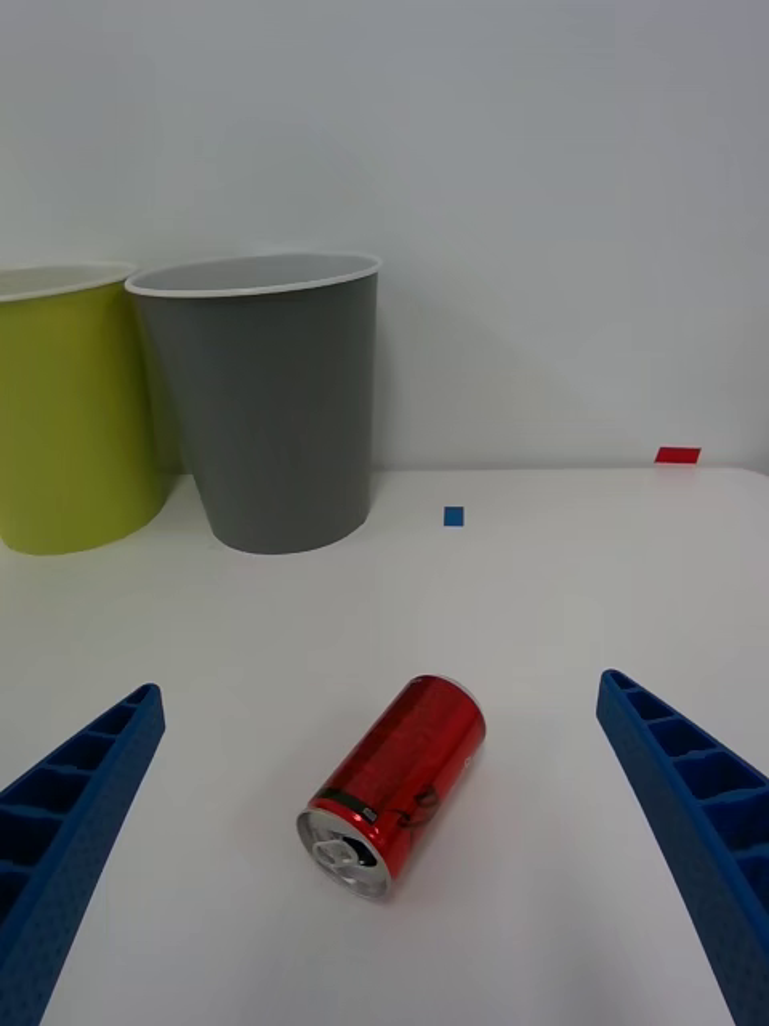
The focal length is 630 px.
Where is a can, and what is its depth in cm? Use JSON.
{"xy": [396, 779], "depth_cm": 29.4}
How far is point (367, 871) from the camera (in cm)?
28.3
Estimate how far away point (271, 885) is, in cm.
30.2
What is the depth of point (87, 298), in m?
0.489
